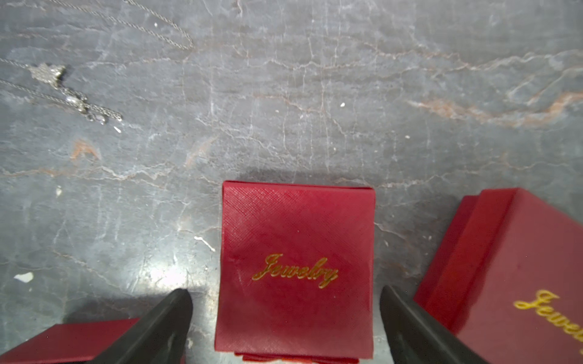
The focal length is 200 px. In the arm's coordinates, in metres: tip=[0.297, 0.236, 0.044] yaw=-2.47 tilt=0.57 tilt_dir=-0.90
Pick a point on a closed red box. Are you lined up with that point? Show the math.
Closed red box: pixel (296, 246)
Spot straight below the gripper: (286, 288)
Offset right in the image ≈ 0.005 m
Offset up in the image ≈ 0.020 m
Image right, in the arm's axes = (cos(yaw), sin(yaw)) = (cos(-2.47), sin(-2.47)) = (-0.783, -0.622)
Image up, in the arm's axes = (-sin(yaw), cos(yaw)) = (0.622, -0.783)
Move = offset right · image right + offset up · image up = 0.005 · (-0.783, -0.622) + 0.020 · (0.622, -0.783) = (0.009, -0.019) m
New position = tip + move = (0.297, 0.236) + (0.009, -0.019) = (0.306, 0.217) m
Length of the move = √(0.009² + (-0.019)²) = 0.021 m
Lined up (within 0.02 m)? 0.021 ≥ 0.02, so no
